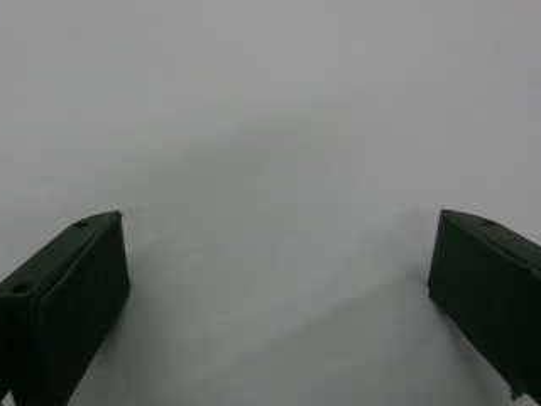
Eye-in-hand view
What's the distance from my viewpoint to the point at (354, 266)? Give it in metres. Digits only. 0.108
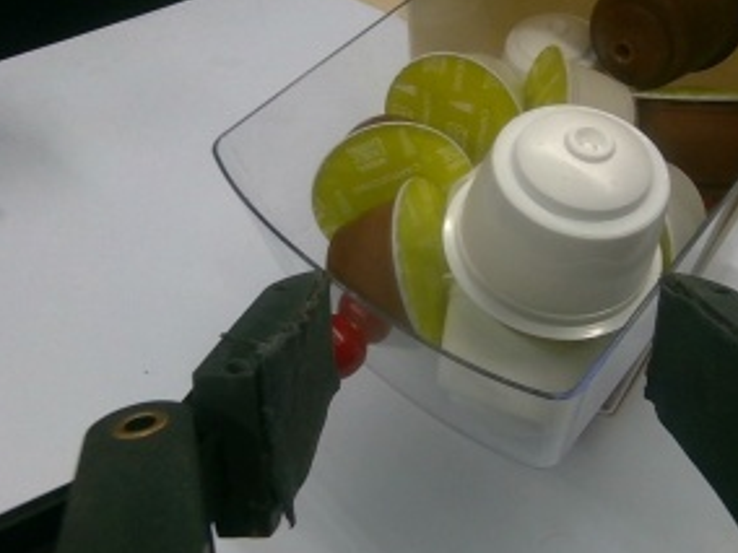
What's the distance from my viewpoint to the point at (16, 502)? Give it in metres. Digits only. 0.252
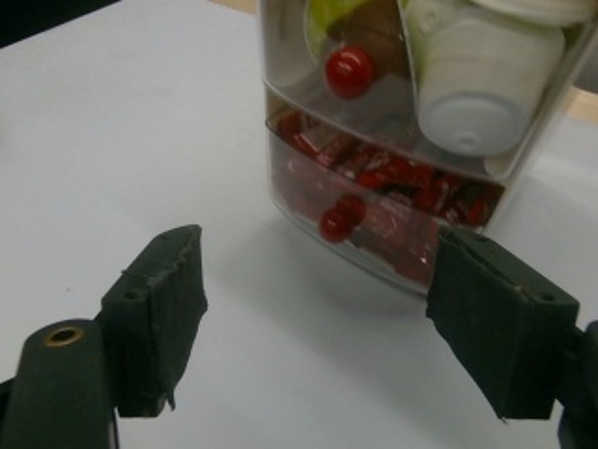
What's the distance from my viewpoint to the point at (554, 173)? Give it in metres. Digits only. 0.311
